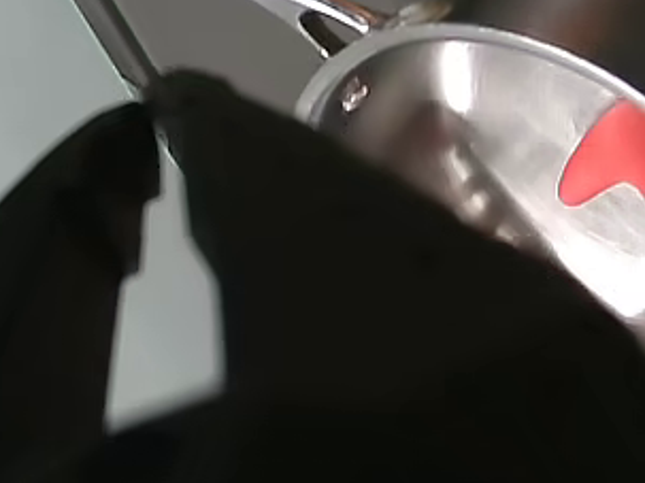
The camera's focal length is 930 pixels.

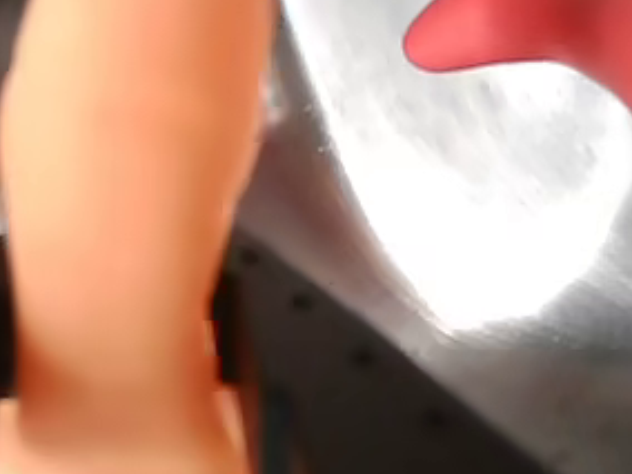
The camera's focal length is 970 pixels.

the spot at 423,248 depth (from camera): 25 cm
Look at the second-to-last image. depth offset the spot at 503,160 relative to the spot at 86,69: -15 cm
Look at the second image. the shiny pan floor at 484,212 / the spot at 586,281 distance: 3 cm
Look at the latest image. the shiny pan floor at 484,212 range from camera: 24 cm
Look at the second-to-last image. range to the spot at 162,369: 60 cm
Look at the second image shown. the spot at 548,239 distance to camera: 23 cm
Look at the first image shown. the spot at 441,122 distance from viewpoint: 41 cm
